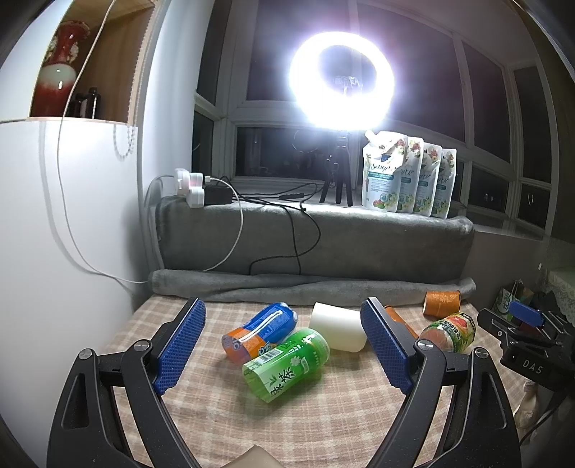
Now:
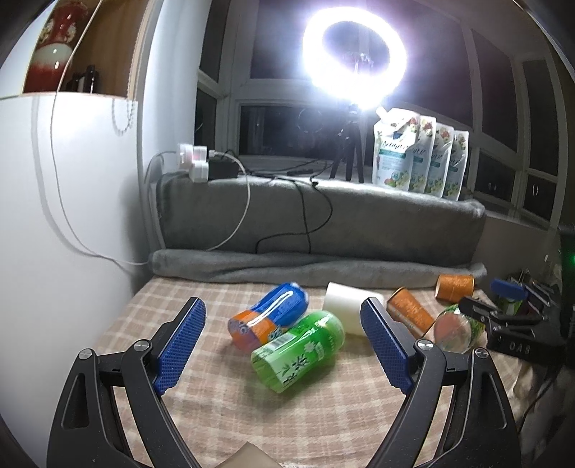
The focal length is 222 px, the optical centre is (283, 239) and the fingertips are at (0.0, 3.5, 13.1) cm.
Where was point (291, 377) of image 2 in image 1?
[278, 387]
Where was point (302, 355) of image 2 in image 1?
[288, 368]
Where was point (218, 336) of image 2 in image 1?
[213, 351]
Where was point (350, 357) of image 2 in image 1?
[335, 371]
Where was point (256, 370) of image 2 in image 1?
[247, 382]
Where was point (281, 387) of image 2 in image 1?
[270, 397]
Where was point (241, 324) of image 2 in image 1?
[234, 340]
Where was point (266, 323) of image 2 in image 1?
[256, 340]
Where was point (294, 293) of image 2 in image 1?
[283, 312]
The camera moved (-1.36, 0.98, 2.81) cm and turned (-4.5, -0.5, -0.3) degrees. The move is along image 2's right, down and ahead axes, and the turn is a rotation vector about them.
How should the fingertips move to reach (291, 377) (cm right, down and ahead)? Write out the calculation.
Same point in image 1: (278, 387)
Lens distortion: too large to triangulate
Depth by eye ≈ 20.4 cm
Right of the camera ≈ 0.9 cm
Down from the camera ≈ 14.7 cm
Offset = (right, down, depth) - fingertips = (0.9, 14.7, 20.4) - (0.0, 3.5, 13.1) = (0.9, 11.2, 7.3) cm
Would the fingertips close on that exact spot? no
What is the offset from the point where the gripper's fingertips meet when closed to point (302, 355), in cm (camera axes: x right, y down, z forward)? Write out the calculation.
Same point in image 1: (288, 368)
Lens distortion: too large to triangulate
Depth by eye ≈ 22.3 cm
Right of the camera ≈ 2.1 cm
Down from the camera ≈ 12.9 cm
Offset = (right, down, depth) - fingertips = (2.1, 12.9, 22.3) - (0.0, 3.5, 13.1) = (2.1, 9.4, 9.2) cm
Would the fingertips close on that exact spot? no
